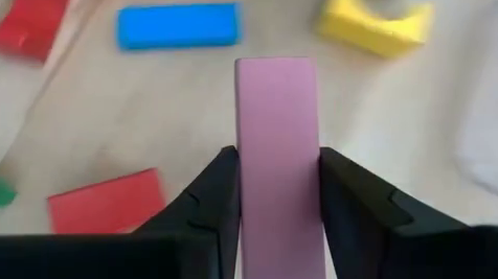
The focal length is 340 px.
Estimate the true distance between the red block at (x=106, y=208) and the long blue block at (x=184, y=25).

0.115 m

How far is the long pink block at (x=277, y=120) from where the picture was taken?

0.097 m

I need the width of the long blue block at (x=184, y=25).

0.027 m

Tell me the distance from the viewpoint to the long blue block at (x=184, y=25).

0.211 m

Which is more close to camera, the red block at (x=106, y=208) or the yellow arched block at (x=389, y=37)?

the red block

